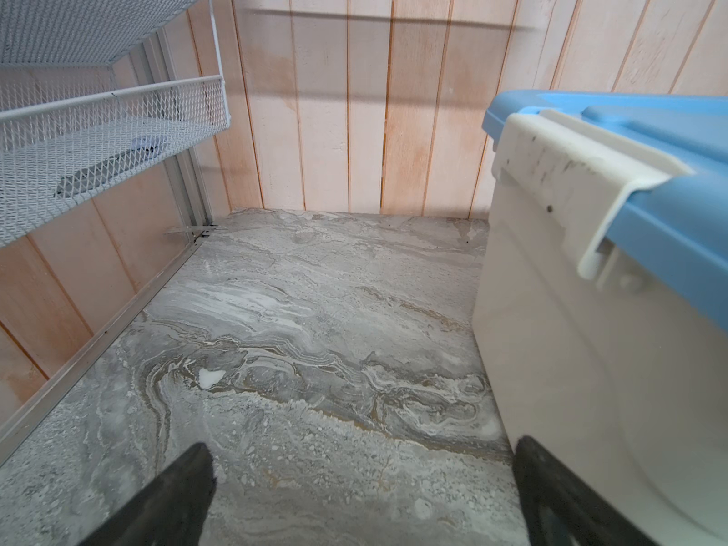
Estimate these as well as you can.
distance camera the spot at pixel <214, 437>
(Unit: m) 0.207 metres.
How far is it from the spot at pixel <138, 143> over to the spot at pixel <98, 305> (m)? 0.199 metres.
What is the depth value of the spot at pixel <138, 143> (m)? 0.246 metres.
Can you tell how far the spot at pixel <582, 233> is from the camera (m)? 0.104 metres.
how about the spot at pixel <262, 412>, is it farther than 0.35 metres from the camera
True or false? False.
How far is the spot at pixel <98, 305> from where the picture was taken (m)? 0.340 metres.
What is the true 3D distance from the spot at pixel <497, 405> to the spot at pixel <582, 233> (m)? 0.161 metres.
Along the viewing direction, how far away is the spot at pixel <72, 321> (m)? 0.310 metres.
